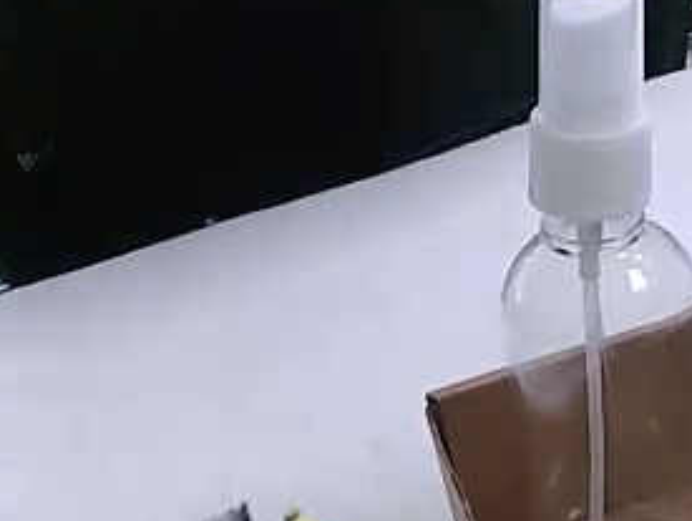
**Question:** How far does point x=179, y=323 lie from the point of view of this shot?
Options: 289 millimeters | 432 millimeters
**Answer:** 432 millimeters

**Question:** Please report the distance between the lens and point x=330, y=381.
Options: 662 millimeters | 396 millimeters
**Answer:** 396 millimeters

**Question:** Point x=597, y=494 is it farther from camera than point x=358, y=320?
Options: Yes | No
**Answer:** No

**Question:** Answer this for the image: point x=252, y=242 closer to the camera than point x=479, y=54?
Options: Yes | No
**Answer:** Yes

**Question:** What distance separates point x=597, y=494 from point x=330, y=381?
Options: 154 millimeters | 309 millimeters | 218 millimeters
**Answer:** 154 millimeters

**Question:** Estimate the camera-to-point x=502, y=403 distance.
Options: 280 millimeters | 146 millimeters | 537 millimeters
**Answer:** 280 millimeters

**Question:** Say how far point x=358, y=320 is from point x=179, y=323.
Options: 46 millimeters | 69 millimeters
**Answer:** 69 millimeters

